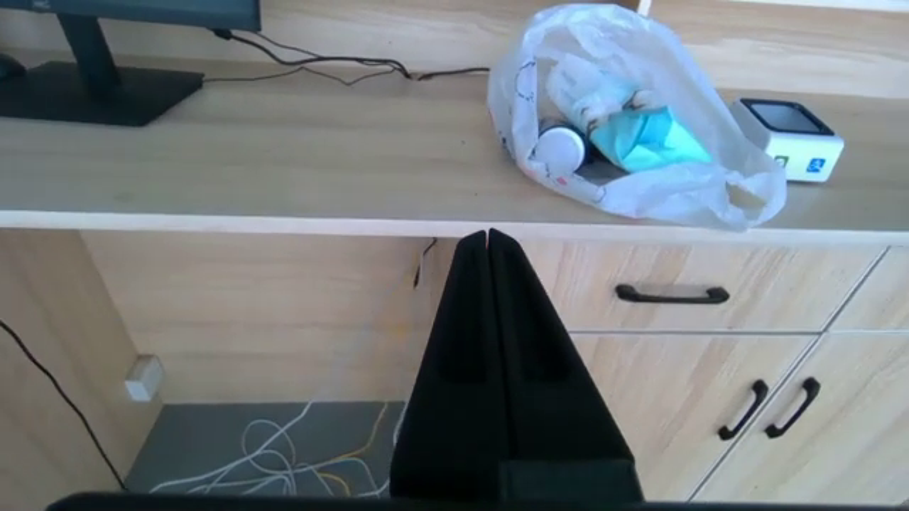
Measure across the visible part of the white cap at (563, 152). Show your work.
Actual span ≈ 5.6 cm
Edges: (543, 132), (579, 168)
Span in pixels = √((579 - 543)² + (168 - 132)²) = 51 px
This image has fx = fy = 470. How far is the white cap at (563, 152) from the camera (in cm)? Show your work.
Distance from the camera = focal length × actual span / span in pixels = 470 × 5.6 / 51 = 51.6 cm
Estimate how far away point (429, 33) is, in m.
0.77
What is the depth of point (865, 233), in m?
0.50
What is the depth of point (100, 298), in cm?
102.2
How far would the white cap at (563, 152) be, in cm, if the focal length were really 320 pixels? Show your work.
Distance from the camera = focal length × actual span / span in pixels = 320 × 5.6 / 51 = 35.1 cm
